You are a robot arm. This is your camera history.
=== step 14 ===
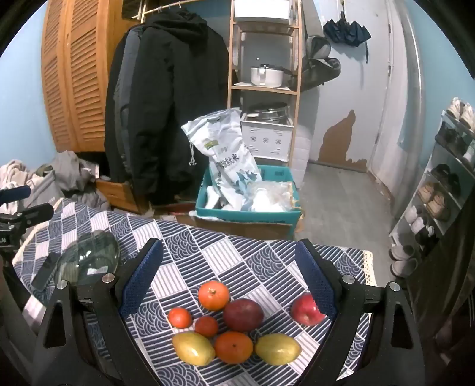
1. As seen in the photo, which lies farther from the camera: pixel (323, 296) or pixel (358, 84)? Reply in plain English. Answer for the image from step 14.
Pixel (358, 84), it's more distant.
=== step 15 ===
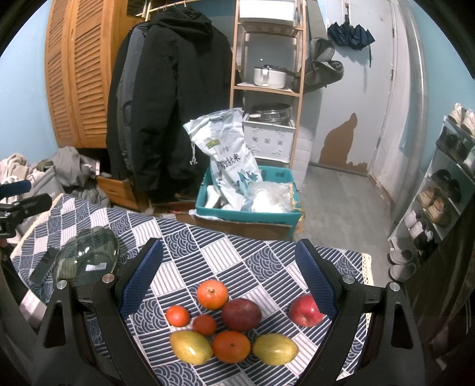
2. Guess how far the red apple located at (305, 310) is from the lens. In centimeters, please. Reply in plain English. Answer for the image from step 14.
About 26.3 centimetres.
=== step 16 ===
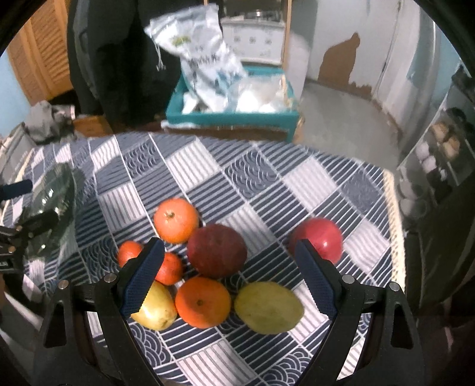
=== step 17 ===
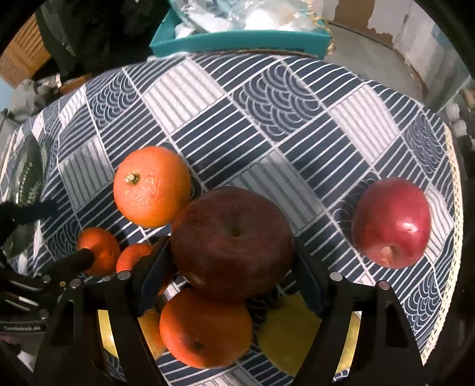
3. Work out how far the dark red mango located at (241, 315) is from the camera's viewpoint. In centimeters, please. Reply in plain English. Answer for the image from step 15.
It's roughly 26.8 centimetres from the lens.
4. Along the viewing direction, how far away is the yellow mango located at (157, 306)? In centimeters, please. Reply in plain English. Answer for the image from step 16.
I'd estimate 16.2 centimetres.
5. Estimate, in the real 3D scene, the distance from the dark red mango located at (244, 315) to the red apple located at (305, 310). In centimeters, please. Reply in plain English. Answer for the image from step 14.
Somewhere around 11.5 centimetres.
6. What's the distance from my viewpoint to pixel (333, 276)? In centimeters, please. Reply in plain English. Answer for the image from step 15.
About 7.2 centimetres from the camera.
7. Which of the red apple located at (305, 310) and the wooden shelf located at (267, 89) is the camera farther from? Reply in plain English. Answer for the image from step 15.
the wooden shelf
